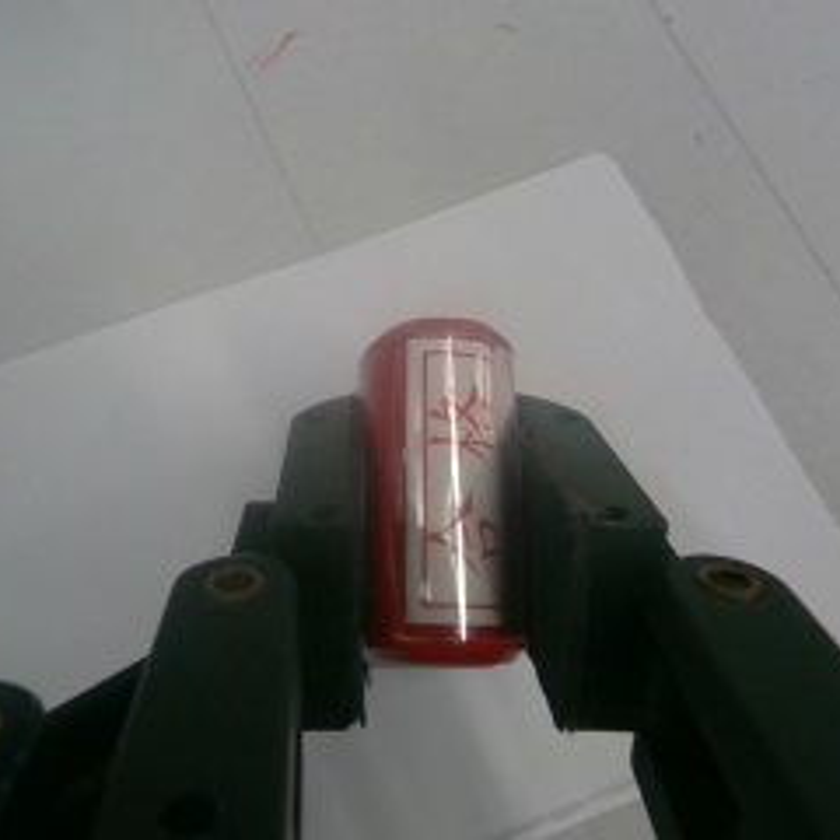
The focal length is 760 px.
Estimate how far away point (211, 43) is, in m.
0.161
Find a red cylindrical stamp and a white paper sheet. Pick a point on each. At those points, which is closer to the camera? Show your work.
Red cylindrical stamp: pixel (435, 365), depth ≈ 9.6 cm
White paper sheet: pixel (75, 463), depth ≈ 13.3 cm
Comparison: 9.6 < 13.3
Answer: red cylindrical stamp
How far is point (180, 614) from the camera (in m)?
0.066
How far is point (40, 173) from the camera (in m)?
0.151
